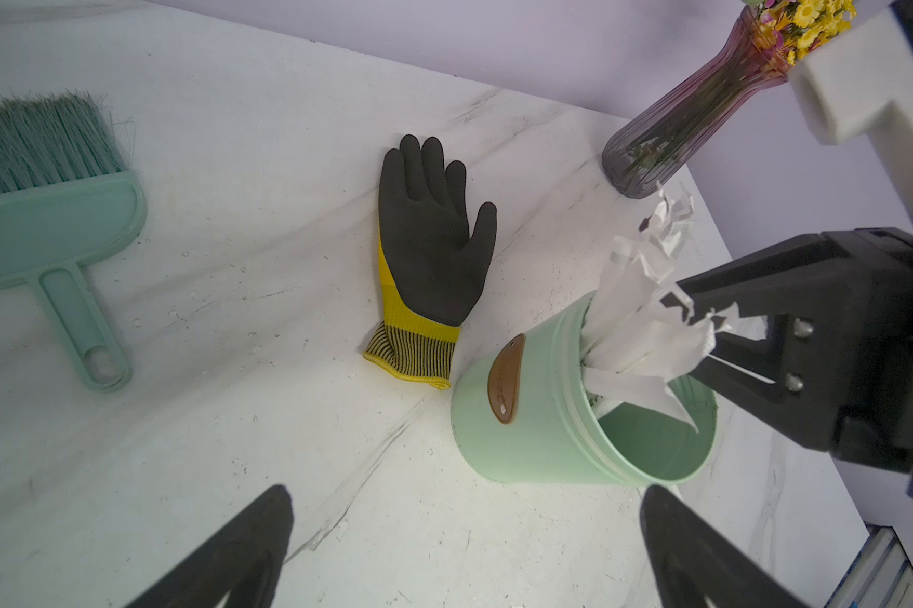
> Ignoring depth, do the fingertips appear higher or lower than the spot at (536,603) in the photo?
higher
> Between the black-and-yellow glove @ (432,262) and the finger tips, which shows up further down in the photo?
the finger tips
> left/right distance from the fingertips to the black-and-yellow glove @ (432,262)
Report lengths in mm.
left: 35 mm
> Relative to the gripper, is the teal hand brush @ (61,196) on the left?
yes
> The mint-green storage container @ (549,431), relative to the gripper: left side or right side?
right
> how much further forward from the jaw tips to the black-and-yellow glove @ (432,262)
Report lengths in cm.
24.2 cm
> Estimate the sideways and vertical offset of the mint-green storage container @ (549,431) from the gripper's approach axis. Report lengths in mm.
right: 42 mm, down: 53 mm
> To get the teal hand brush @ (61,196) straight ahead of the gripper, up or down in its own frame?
up
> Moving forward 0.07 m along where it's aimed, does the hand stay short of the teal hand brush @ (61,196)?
yes
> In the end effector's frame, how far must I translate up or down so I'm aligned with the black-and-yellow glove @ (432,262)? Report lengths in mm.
down: 23 mm
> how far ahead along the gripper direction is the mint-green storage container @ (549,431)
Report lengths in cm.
7.7 cm
